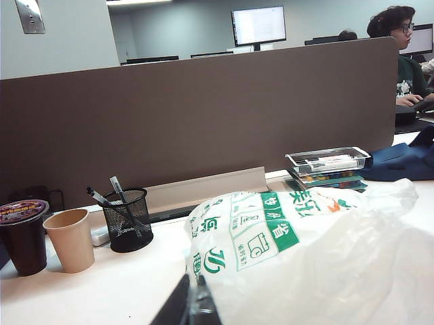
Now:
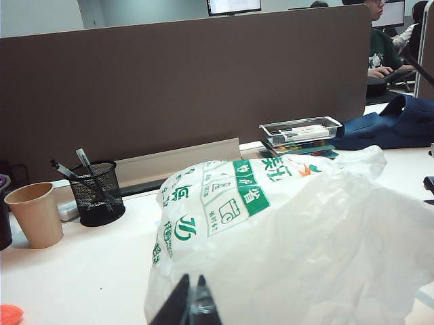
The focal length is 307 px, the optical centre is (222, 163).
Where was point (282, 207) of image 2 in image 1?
[311, 244]
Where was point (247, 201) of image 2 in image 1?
[276, 236]
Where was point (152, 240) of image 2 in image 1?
[180, 269]
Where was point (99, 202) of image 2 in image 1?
[128, 228]
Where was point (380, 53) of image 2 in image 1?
[408, 80]
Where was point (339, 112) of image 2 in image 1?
[367, 142]
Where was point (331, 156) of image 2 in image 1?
[359, 187]
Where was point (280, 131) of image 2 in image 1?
[306, 161]
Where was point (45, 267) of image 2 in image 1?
[77, 292]
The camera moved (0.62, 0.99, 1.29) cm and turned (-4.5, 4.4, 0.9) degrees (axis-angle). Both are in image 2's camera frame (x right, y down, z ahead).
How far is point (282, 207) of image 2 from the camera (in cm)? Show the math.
Same point in image 1: (311, 244)
Lens distortion: small
With the camera's turn undone = (311, 244) rotated by (4.5, -4.4, -0.9) degrees = (286, 216)
Disparity in y = 216 - 207 = 9 px, too small to triangulate
Depth by eye ≈ 27.2 cm
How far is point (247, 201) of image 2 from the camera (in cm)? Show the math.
Same point in image 1: (276, 236)
Lens distortion: small
With the camera's turn undone = (276, 236) rotated by (4.5, -4.4, -0.9) degrees = (252, 210)
Disparity in y = 210 - 201 = 9 px, too small to triangulate
Depth by eye ≈ 29.3 cm
